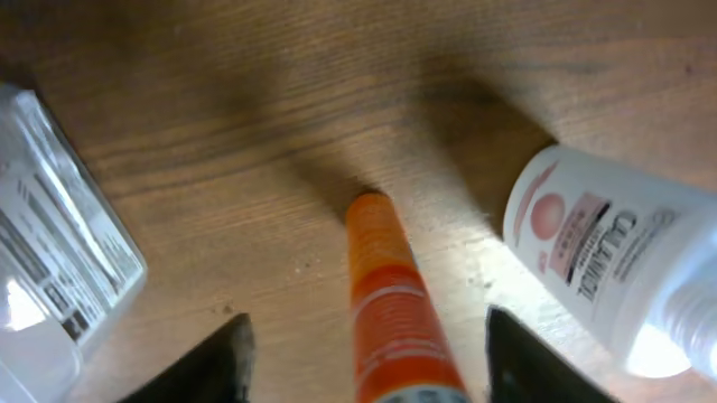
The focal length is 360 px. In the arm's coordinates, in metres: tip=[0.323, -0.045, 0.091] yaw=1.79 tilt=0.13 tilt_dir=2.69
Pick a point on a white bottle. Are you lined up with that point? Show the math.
White bottle: pixel (606, 251)
Where the gripper would land: (341, 204)
Error right in the picture ≈ 0.091 m
Error up in the picture ≈ 0.006 m, after correcting for the viewing angle (in raw pixels, the point is below the landing spot)
Picture right, in the arm's axes = (cos(yaw), sin(yaw)) = (cos(1.79), sin(1.79)) = (-0.217, 0.976)
Picture up, in the arm's axes = (-sin(yaw), cos(yaw)) = (-0.976, -0.217)
Move = error right × picture right + error up × picture up = 0.091 × (-0.217, 0.976) + 0.006 × (-0.976, -0.217) = (-0.026, 0.088) m
Goal = tip + move = (0.323, -0.045) + (-0.026, 0.088) = (0.297, 0.043) m
Distance to move = √((-0.026)² + 0.088²) = 0.092 m
Lined up (within 0.02 m)? 0.092 ≥ 0.02, so no
